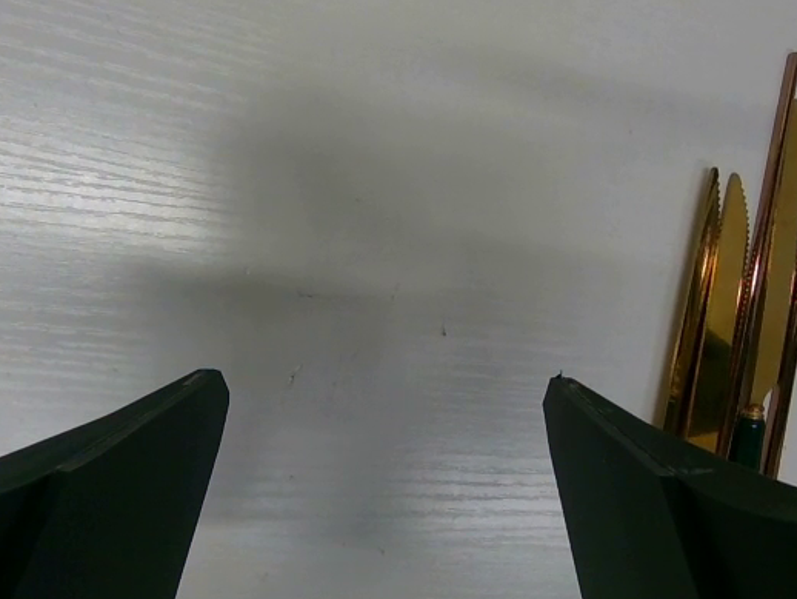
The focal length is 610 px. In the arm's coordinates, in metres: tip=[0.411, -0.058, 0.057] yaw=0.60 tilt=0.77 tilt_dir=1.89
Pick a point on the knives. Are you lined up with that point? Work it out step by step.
Knives: at (725, 287)
Where the gripper would land, going straight down: (351, 353)
Offset right in the picture: about 0.137 m
Offset up in the picture: about 0.019 m
Picture right, in the arm's axes = (cos(yaw), sin(yaw)) = (cos(0.60), sin(0.60)) = (0.825, 0.565)
Picture up, in the arm's axes = (-sin(yaw), cos(yaw)) = (-0.565, 0.825)
Move = offset right * picture right + offset up * picture up = 0.137 * (0.825, 0.565) + 0.019 * (-0.565, 0.825) = (0.102, 0.093) m
Goal = tip + move = (0.411, -0.058) + (0.102, 0.093) = (0.513, 0.035) m
Length of the move = sqrt(0.102^2 + 0.093^2) = 0.138 m
Lined up (within 0.02 m)? 0.138 >= 0.02, so no
